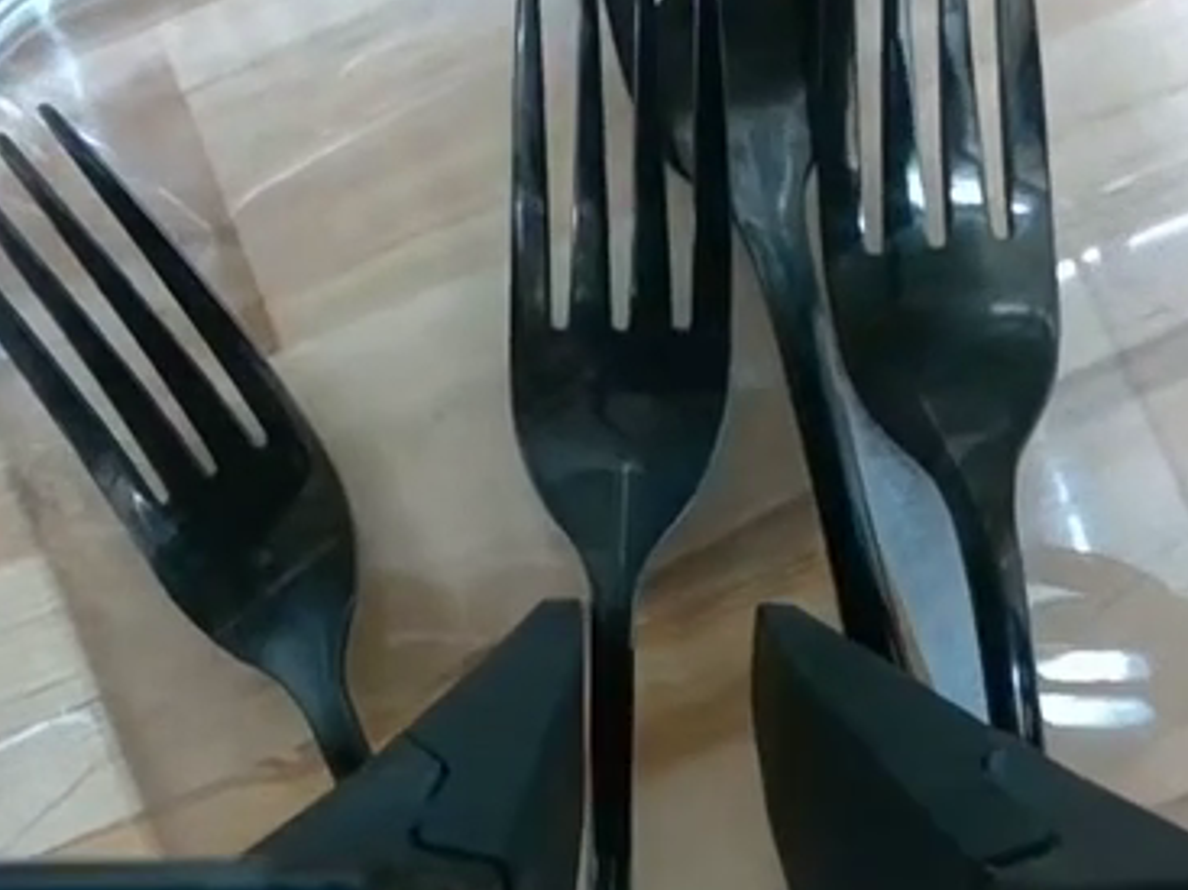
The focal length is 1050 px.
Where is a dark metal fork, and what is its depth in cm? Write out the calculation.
Pixel: (943, 309)
Endpoints: (836, 314), (1055, 299)
Apparent span = sqrt((1055 - 836)^2 + (314 - 299)^2) = 220 px
Real span: about 2.4 cm
Distance = focal length * real span / apparent span = 1050 * 2.4 / 220 = 11.5 cm
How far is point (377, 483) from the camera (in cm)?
12.0
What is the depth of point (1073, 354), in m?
0.120
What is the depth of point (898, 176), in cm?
11.5
